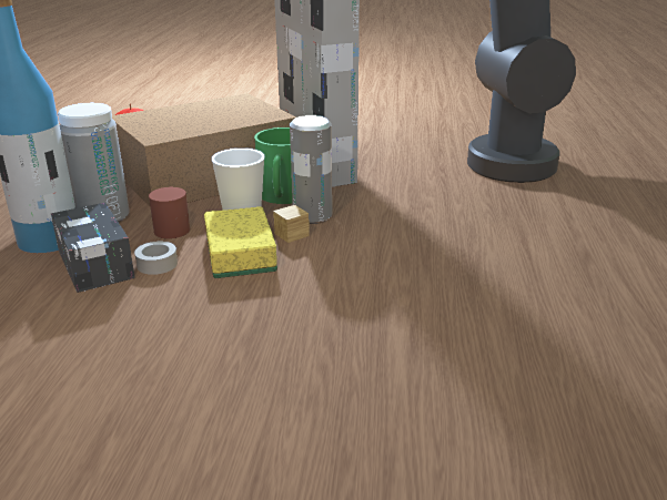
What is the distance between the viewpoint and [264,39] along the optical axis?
2.012m

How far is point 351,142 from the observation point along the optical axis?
3.311 ft

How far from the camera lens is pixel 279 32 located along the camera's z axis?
3.564 ft

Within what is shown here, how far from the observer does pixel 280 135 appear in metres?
1.008

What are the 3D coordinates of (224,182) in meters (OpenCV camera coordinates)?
(-0.138, -0.086, 0.876)

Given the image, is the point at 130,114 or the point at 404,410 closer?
the point at 404,410

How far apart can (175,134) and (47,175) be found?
7.79 inches

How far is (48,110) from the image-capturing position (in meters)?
0.795

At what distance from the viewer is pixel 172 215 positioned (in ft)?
2.852

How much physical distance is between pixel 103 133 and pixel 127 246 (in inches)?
6.89

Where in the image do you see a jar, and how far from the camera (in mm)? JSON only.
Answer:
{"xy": [93, 156], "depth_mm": 865}

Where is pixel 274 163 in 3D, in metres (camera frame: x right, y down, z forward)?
(-0.078, -0.115, 0.921)

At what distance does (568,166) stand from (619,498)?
2.266 ft

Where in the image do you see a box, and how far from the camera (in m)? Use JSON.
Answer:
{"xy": [92, 246], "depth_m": 0.754}

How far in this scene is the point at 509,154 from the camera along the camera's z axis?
1.049 metres

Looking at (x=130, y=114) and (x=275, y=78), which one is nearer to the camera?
(x=130, y=114)

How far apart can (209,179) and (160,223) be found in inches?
5.38

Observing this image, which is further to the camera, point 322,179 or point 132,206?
point 132,206

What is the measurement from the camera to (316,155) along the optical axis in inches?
34.28

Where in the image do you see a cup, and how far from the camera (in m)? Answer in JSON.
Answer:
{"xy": [240, 179], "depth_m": 0.870}
